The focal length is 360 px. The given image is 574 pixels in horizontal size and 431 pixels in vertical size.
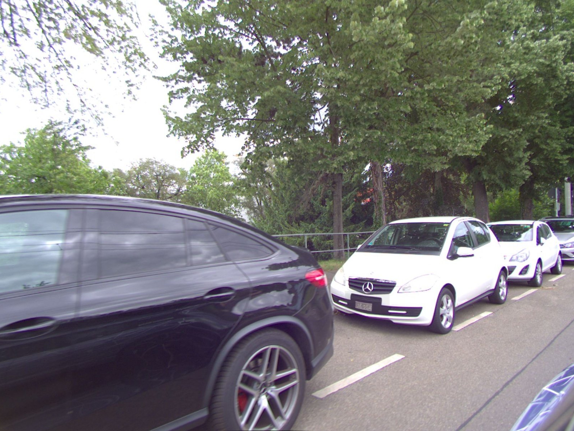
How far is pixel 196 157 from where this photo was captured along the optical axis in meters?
49.5

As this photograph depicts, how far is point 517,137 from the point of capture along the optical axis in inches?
761

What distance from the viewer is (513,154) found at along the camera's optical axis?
60.1ft

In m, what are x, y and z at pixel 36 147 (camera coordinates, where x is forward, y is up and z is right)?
(15.18, 2.91, -11.12)

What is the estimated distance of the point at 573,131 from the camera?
2067 centimetres

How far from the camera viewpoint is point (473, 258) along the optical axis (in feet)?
18.8

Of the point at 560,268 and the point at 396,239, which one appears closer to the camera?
the point at 396,239

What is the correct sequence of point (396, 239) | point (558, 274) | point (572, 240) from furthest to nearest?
point (572, 240)
point (558, 274)
point (396, 239)

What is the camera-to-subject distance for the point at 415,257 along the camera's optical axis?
5300 millimetres

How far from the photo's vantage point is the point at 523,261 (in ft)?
26.8

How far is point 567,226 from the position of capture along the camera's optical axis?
14704mm

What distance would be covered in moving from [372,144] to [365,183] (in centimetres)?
1886

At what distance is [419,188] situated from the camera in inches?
1137

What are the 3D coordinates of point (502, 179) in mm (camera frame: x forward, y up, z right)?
(18633, 1782, 10844)

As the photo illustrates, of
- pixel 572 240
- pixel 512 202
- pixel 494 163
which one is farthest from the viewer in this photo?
pixel 512 202

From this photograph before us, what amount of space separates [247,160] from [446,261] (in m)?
8.06

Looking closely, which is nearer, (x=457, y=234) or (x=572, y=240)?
(x=457, y=234)

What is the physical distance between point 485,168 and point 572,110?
7097mm

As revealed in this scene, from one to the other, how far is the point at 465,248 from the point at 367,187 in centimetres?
2397

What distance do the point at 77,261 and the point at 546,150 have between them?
23857mm

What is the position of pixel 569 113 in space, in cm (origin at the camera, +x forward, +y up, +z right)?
(2084, 552, 1582)

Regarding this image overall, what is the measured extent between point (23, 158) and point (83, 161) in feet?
102

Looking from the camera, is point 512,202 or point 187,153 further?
point 512,202
